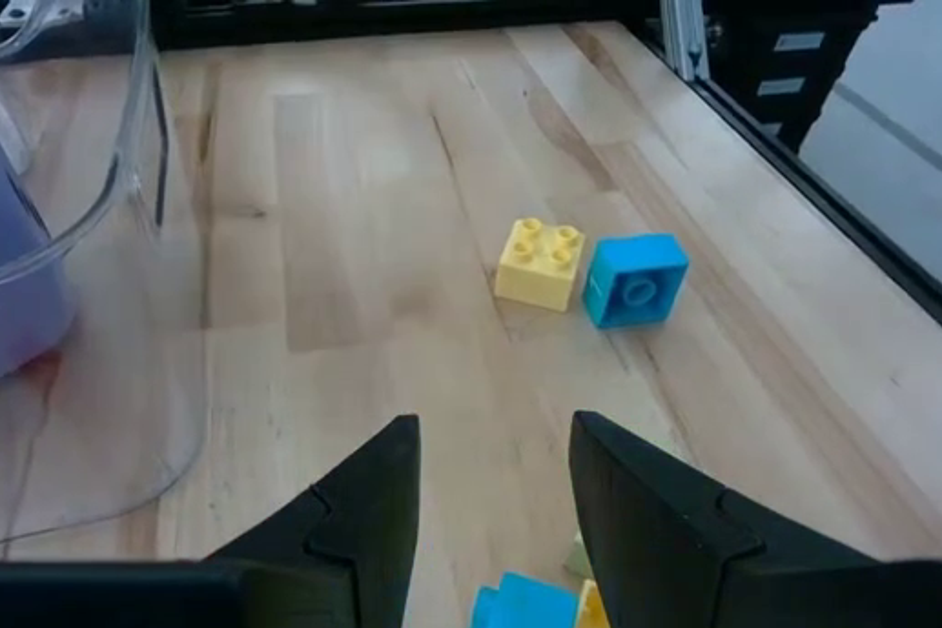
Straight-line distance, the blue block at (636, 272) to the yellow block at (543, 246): 4 centimeters.
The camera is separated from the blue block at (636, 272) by 22 centimeters.
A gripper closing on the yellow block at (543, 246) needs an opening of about 3 centimeters.
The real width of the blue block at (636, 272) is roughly 4 centimeters.
